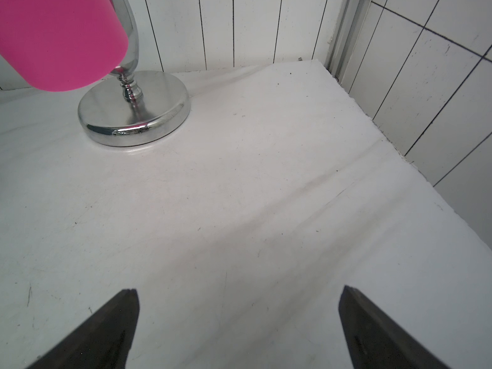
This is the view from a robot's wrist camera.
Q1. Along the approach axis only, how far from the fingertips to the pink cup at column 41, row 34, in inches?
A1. 3.5 in.

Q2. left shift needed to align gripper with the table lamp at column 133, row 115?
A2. Yes.

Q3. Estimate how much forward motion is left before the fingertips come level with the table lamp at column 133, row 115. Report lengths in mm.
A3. 214 mm.

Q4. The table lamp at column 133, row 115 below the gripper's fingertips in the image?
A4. No.

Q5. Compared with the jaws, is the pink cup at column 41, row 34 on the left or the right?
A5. Left.

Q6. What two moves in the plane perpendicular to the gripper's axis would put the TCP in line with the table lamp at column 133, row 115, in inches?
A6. Left 5.4 in; up 1.4 in.

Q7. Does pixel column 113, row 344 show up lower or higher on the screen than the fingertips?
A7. Lower.

